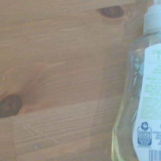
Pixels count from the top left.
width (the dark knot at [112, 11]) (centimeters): 1.3
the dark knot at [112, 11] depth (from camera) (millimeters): 242
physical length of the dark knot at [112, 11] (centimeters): 2.4
